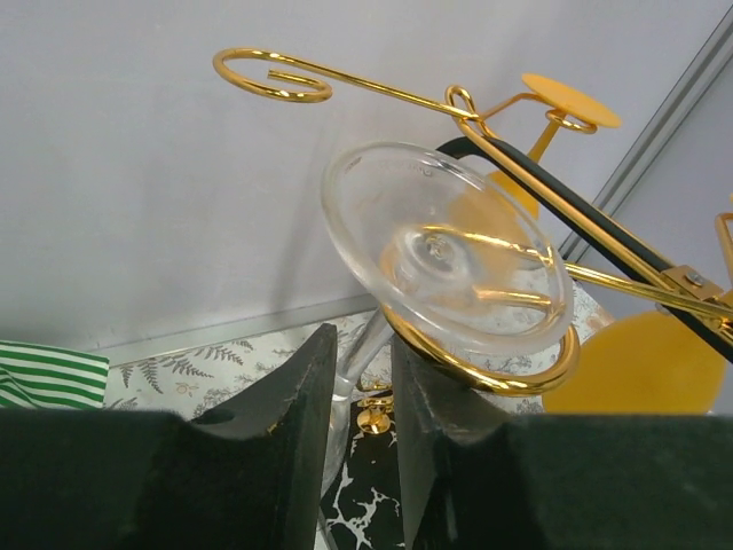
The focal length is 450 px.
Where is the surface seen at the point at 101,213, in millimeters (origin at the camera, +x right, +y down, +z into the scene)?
(-190, -48, 313)

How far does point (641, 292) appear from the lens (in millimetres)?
141

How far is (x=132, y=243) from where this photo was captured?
341mm

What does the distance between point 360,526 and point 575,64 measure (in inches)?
18.16

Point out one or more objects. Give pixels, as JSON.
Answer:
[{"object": "clear wine glass", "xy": [447, 246]}]

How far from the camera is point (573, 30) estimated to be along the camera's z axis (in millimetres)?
405

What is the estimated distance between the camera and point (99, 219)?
12.39 inches

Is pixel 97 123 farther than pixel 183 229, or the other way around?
pixel 183 229

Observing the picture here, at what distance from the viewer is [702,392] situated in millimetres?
244

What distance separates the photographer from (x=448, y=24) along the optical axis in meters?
0.338

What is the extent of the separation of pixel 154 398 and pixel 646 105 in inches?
25.45

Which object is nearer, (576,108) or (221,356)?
(576,108)

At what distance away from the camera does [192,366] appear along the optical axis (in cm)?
39.9

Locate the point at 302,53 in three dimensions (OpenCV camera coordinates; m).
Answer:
(-0.045, -0.155, 0.301)

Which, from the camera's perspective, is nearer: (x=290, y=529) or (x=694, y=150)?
(x=290, y=529)

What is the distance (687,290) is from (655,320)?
12.4cm

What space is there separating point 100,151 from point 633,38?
0.506 metres

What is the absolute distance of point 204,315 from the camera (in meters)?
0.437
